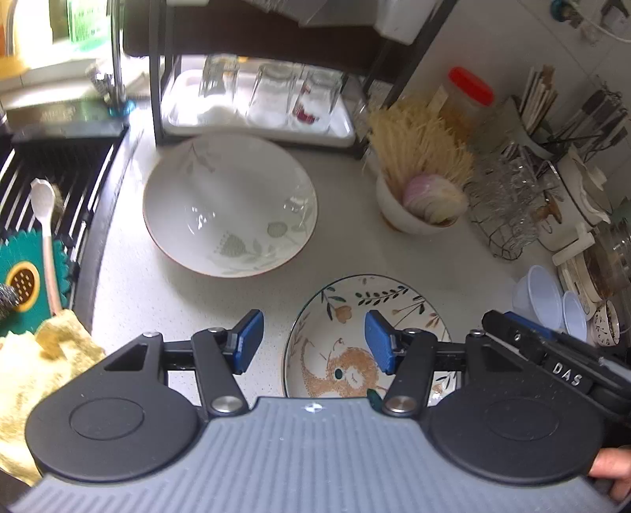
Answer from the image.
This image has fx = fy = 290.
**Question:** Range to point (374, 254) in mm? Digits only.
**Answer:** 346

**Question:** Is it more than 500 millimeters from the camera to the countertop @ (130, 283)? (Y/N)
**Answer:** N

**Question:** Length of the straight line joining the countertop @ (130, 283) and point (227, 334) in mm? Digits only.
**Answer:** 199

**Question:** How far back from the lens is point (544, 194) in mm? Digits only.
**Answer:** 332

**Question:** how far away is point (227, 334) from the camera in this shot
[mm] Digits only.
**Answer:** 103

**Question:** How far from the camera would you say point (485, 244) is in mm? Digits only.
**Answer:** 432

